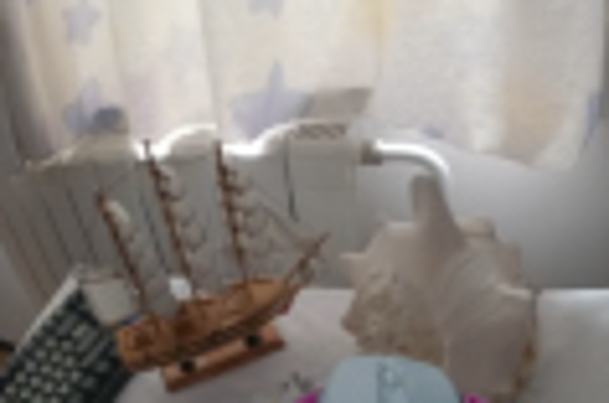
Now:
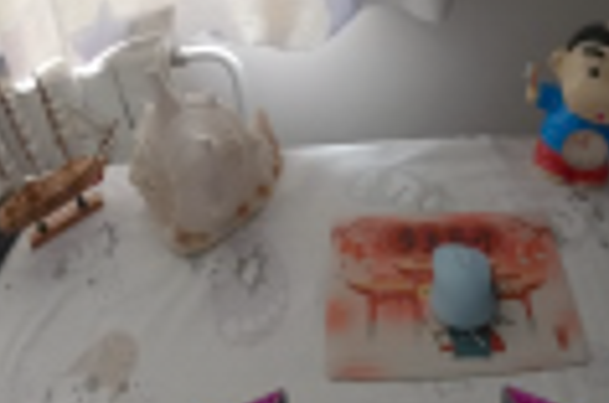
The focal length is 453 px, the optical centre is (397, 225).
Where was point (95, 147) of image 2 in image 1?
[289, 267]
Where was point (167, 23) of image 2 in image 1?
[358, 108]
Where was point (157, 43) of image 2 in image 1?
[341, 132]
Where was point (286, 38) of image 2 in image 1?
[538, 151]
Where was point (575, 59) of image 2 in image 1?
out of view
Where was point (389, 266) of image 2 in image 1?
out of view
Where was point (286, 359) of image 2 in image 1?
out of view
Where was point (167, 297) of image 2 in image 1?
out of view
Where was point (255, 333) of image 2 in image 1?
out of view
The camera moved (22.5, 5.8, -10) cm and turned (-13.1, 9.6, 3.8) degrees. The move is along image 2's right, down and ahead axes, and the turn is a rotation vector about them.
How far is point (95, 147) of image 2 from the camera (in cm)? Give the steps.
In image 1: (289, 267)
Lens distortion: too large to triangulate
Depth by eye ≈ 48.4 cm
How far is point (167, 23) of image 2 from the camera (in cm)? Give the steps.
In image 1: (358, 108)
Lens distortion: too large to triangulate
Depth by eye ≈ 63.8 cm
